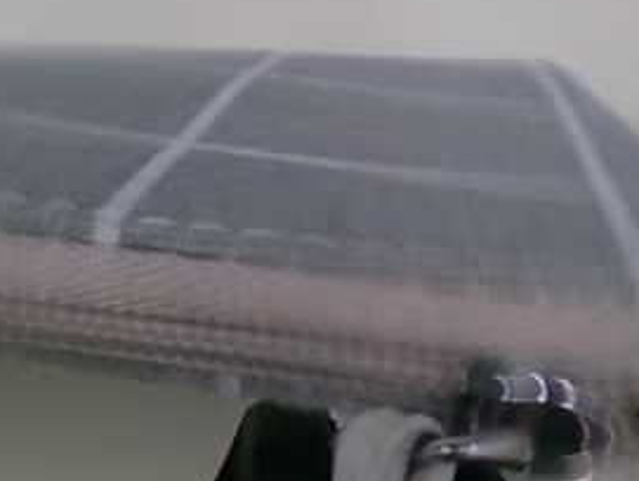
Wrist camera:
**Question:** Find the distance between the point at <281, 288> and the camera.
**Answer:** About 76 mm

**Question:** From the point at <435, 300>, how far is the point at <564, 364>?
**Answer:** About 11 mm

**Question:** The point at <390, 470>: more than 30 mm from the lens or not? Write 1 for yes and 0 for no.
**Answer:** 1

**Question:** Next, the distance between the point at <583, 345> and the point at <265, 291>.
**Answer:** About 26 mm

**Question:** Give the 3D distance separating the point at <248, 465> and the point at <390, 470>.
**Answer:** About 11 mm

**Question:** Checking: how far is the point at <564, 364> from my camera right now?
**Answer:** About 76 mm

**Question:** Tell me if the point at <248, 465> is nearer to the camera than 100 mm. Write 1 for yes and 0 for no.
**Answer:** 1

